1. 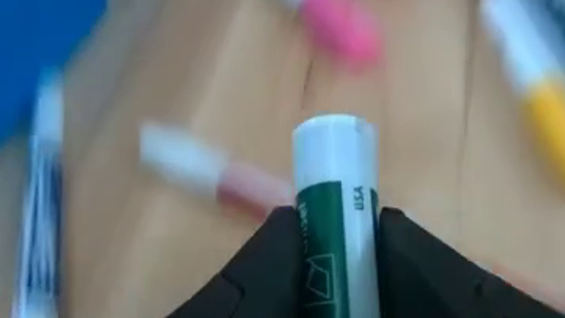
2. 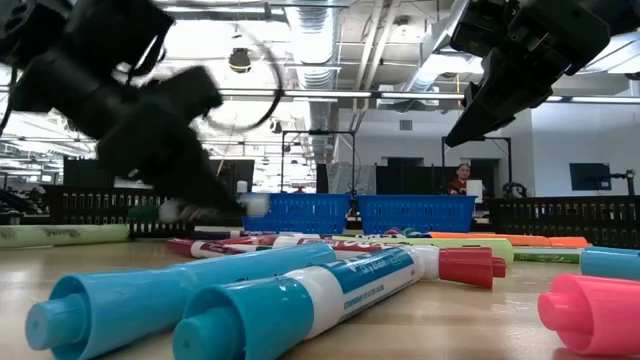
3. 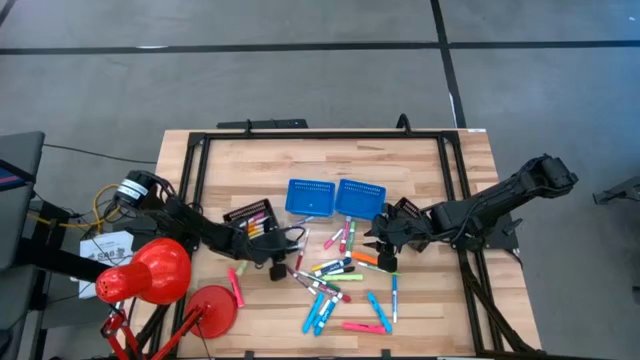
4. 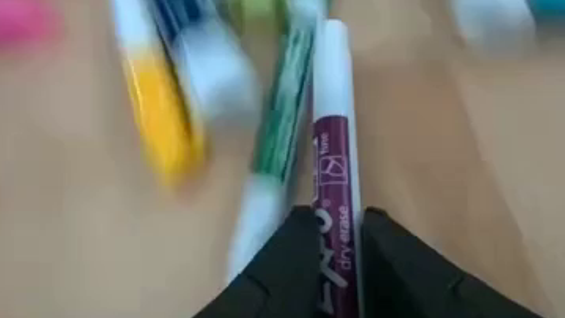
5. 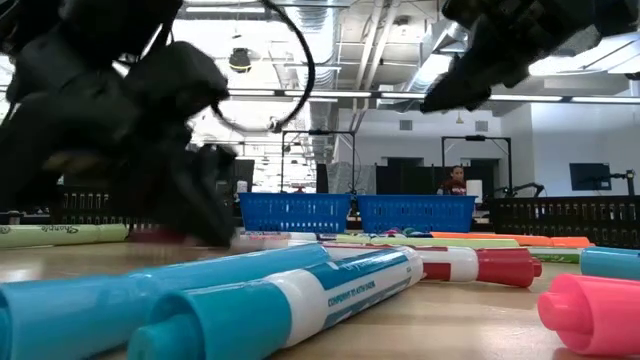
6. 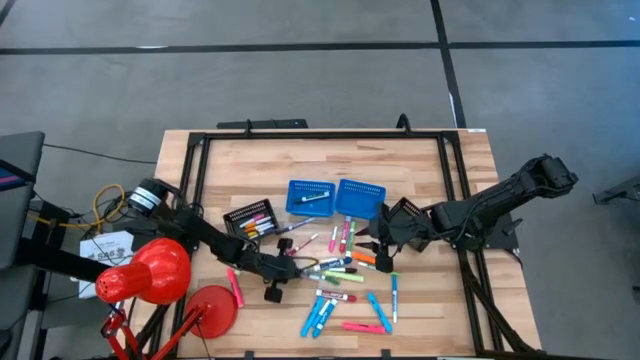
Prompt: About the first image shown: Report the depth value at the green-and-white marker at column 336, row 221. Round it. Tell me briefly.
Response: The depth is 9 cm.

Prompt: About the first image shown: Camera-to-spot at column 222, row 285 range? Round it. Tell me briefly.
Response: It's about 7 cm away.

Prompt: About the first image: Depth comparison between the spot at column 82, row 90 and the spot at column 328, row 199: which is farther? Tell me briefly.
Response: The spot at column 82, row 90 is further.

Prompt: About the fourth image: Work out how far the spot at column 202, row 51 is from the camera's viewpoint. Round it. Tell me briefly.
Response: The spot at column 202, row 51 sits about 14 cm away.

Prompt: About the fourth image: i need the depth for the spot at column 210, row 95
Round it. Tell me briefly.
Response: I'd estimate 14 cm.

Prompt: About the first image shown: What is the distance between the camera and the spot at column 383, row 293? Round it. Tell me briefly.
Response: I'd say 9 cm.

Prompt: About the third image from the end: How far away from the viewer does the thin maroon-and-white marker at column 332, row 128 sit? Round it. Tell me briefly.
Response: Somewhere near 11 cm.

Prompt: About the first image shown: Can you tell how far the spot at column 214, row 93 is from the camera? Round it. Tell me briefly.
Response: 18 cm from the camera.

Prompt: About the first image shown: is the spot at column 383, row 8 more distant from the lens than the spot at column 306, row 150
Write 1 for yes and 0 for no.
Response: 1

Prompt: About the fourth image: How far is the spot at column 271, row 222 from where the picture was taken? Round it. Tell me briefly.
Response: I'd say 12 cm.

